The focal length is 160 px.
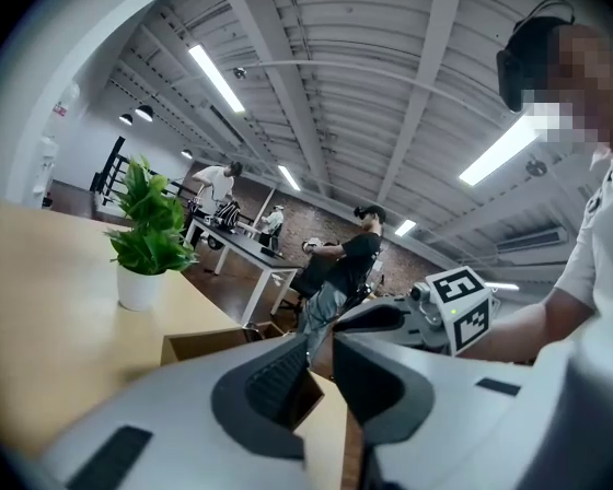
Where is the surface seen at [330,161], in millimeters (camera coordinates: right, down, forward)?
(501, -1876, 3459)

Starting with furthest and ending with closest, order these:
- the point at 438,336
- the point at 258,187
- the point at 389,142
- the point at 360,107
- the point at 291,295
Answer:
the point at 258,187 → the point at 291,295 → the point at 389,142 → the point at 360,107 → the point at 438,336

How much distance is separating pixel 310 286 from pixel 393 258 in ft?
10.184

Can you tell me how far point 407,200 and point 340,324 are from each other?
3871 mm

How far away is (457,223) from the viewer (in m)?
2.495

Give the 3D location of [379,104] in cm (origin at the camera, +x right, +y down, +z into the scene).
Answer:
(83.1, -170.8, 154.0)

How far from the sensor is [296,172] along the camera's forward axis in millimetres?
4442

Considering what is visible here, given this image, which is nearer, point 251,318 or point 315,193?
point 251,318

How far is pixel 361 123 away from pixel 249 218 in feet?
13.524

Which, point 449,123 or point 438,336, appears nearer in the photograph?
point 438,336

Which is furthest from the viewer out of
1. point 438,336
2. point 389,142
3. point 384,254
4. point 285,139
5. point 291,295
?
point 384,254

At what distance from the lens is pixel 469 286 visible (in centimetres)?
14.0

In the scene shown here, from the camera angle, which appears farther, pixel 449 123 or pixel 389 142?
pixel 389 142

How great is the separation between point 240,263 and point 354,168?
3.189 meters

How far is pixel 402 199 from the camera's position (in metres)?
3.297

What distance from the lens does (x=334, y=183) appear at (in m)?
4.474

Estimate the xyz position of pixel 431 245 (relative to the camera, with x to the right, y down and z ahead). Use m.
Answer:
(3.488, -0.017, 3.886)

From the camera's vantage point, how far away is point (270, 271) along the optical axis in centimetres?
137.0

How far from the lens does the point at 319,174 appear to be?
11.856ft

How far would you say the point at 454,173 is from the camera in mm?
1742

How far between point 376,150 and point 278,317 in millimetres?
2922

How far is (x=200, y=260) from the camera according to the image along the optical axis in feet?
8.211

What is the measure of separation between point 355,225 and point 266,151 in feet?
10.797
